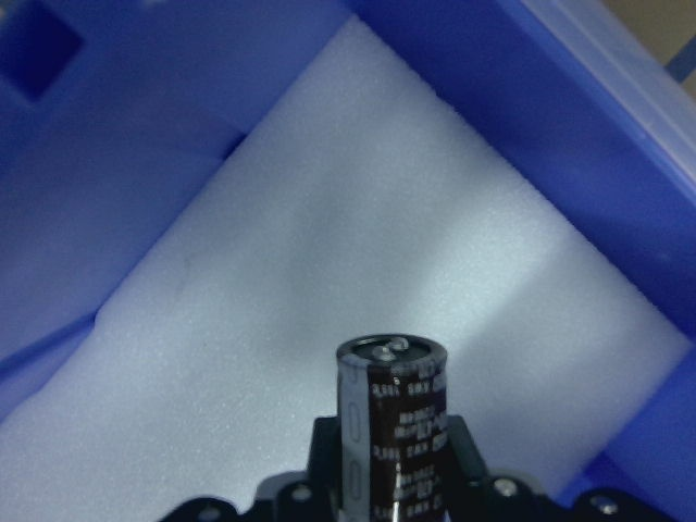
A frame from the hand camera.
Give the straight-line distance between the capacitor and the tool tip. No need to be exact. 0.04 m.
